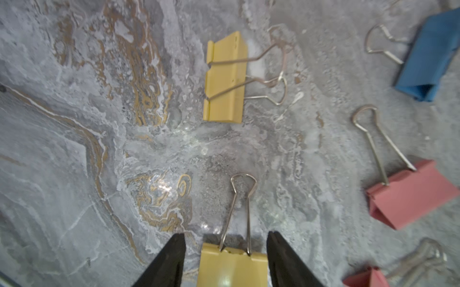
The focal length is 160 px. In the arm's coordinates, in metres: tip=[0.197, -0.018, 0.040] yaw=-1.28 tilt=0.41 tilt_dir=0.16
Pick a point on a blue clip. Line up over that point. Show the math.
Blue clip: at (417, 82)
Going straight down, the gripper lands at: (224, 214)
Error right in the image ≈ 0.133 m
Error up in the image ≈ 0.091 m
Image right, in the arm's axes = (cos(yaw), sin(yaw)) = (cos(-1.28), sin(-1.28)) = (0.287, -0.958)
Image up, in the arm's axes = (-sin(yaw), cos(yaw)) = (0.958, 0.287)
Move = error right × image right + error up × image up = 0.133 × (0.287, -0.958) + 0.091 × (0.958, 0.287) = (0.125, -0.101) m
New position = tip + move = (0.197, -0.018) + (0.125, -0.101) = (0.322, -0.119) m
Distance to move = √(0.125² + (-0.101)²) = 0.161 m
Lined up already (within 0.02 m)? 0.161 ≥ 0.02, so no
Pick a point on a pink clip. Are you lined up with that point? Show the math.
Pink clip: at (403, 200)
Going straight down, the gripper lands at: (224, 214)
Error right in the image ≈ 0.124 m
Error up in the image ≈ 0.014 m
Image right, in the arm's axes = (cos(yaw), sin(yaw)) = (cos(-1.28), sin(-1.28)) = (0.287, -0.958)
Image up, in the arm's axes = (-sin(yaw), cos(yaw)) = (0.958, 0.287)
Move = error right × image right + error up × image up = 0.124 × (0.287, -0.958) + 0.014 × (0.958, 0.287) = (0.049, -0.115) m
New position = tip + move = (0.197, -0.018) + (0.049, -0.115) = (0.246, -0.133) m
Distance to move = √(0.049² + (-0.115)²) = 0.125 m
Lined up (within 0.02 m)? 0.125 ≥ 0.02, so no
